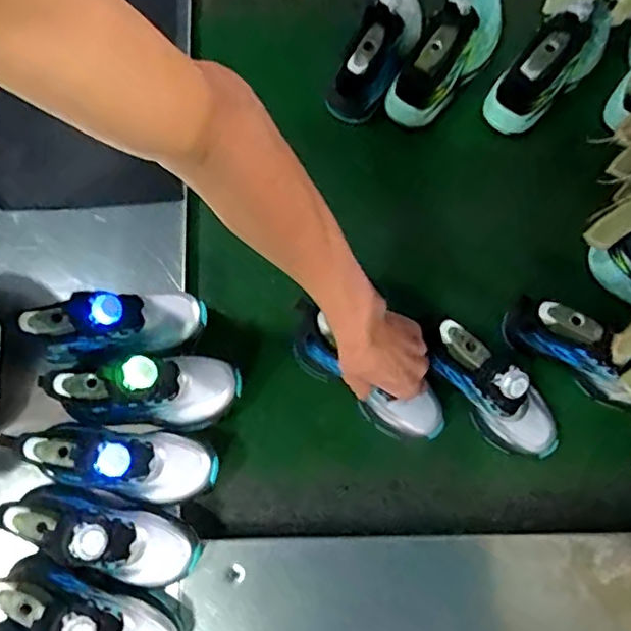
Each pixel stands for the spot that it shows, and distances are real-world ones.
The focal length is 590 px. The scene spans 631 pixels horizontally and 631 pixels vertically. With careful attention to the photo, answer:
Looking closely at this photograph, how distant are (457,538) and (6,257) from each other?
0.611m

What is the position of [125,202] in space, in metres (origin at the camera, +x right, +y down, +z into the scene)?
(-0.233, -0.139, 0.720)

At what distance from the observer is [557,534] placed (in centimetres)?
66.6

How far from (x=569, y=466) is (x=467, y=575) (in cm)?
18.2

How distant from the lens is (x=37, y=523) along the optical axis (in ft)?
1.796

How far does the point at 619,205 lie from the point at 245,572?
1.908 feet

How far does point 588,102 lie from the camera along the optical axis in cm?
77.4

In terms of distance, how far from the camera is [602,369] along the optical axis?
0.670 m

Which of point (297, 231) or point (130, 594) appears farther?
point (130, 594)

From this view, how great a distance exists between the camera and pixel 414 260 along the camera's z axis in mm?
816

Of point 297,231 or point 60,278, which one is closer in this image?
point 297,231

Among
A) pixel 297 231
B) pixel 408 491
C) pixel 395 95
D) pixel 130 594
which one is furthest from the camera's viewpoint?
pixel 395 95

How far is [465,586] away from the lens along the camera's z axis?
63.3cm

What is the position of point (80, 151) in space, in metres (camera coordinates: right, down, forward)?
(-0.284, -0.197, 0.706)

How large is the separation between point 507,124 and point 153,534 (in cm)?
65.2

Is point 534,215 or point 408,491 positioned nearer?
point 408,491

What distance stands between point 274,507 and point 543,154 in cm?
54.8

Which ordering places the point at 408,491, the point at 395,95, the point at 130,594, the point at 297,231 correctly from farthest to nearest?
the point at 395,95, the point at 408,491, the point at 130,594, the point at 297,231

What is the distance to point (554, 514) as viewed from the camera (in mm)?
691

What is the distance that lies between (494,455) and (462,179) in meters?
0.356

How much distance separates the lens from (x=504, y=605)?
0.632 meters

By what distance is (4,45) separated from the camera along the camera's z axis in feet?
0.805

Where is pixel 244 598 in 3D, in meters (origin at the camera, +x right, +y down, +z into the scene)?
(-0.078, 0.308, 0.630)
